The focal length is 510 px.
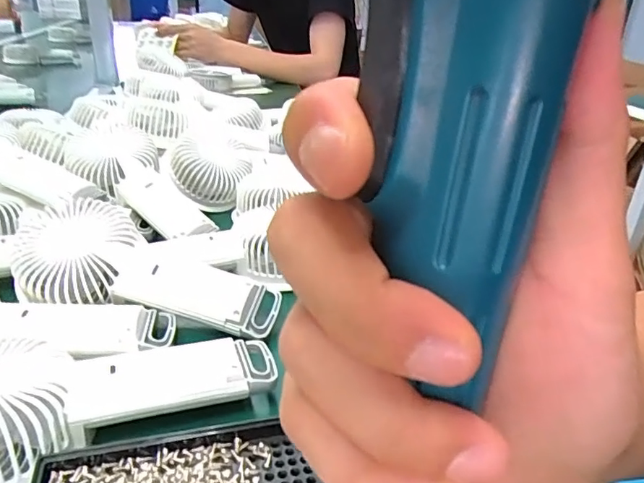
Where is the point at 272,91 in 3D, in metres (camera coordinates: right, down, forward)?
(-0.105, -0.319, 1.085)

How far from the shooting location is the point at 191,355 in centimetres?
28.4

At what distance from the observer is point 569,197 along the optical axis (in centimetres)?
10.8

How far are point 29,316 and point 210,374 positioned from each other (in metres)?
0.12

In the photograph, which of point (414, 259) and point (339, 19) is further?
point (339, 19)

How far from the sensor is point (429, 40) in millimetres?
92

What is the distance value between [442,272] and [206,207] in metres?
0.44

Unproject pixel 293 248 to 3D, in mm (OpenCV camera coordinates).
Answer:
(-6, 1, 107)

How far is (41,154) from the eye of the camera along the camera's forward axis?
0.49 metres

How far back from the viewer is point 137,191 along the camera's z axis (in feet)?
1.47

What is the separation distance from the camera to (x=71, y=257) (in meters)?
0.33

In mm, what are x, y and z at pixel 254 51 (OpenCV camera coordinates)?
(-147, -410, 1104)

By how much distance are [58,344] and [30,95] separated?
2.395ft

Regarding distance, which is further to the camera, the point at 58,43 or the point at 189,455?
the point at 58,43

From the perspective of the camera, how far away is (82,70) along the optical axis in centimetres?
129.4

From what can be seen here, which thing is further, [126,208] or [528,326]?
[126,208]

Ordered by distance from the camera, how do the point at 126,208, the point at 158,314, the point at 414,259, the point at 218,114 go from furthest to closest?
the point at 218,114, the point at 126,208, the point at 158,314, the point at 414,259

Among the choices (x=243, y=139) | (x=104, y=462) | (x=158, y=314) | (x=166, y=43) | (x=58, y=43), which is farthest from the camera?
(x=58, y=43)

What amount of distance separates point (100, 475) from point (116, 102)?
0.62 m

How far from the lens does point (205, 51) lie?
1.08 m

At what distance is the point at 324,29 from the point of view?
1103 millimetres

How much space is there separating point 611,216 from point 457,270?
37mm

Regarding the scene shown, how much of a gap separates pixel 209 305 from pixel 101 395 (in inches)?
3.79
